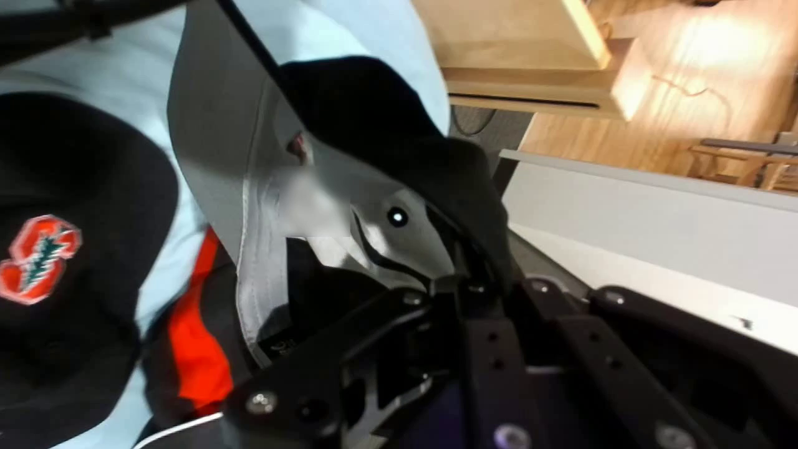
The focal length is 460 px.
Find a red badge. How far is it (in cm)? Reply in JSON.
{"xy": [40, 262], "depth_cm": 29.9}
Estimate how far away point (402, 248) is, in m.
0.18
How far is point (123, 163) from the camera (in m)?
0.35
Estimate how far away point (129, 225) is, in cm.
35.7
